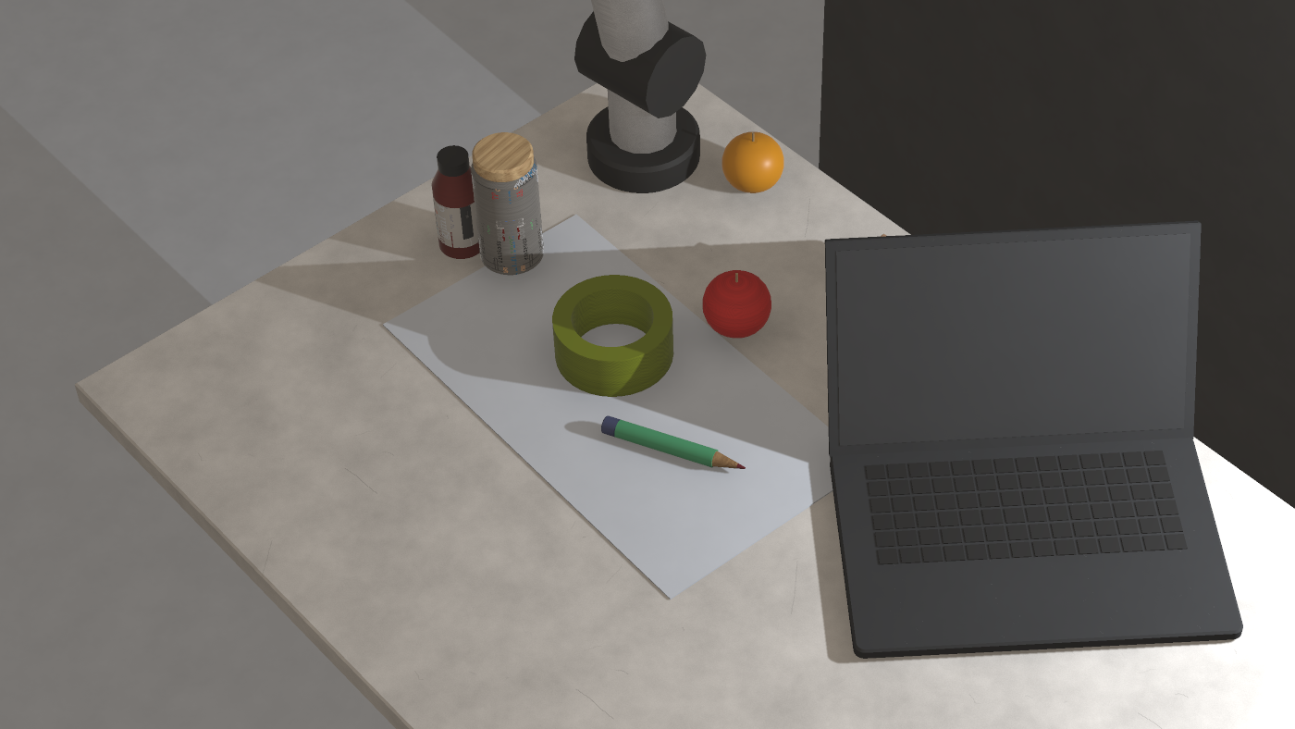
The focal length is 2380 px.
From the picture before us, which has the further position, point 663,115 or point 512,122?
point 512,122

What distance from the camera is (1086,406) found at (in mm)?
2103

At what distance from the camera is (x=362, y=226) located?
2351 millimetres

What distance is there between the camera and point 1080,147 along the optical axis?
248.4cm

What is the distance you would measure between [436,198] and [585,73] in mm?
196

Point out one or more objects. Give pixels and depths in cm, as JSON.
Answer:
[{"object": "marker", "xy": [666, 443], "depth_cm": 212.3}]

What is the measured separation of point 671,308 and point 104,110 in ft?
5.080

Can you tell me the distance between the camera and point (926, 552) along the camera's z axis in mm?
2033

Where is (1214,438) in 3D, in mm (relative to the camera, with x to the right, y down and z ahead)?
(609, 79, 2556)

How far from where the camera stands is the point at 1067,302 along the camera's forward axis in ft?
6.791

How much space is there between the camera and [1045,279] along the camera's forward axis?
6.766 feet

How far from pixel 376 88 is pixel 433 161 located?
0.187 metres

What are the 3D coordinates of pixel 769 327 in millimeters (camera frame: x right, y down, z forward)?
(115, -35, 2242)

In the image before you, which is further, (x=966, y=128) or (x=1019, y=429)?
(x=966, y=128)

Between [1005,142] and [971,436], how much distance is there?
570mm

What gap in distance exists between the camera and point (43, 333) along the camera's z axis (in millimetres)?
3163

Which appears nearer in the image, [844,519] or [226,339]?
[844,519]

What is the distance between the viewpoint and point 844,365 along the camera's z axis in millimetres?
2084
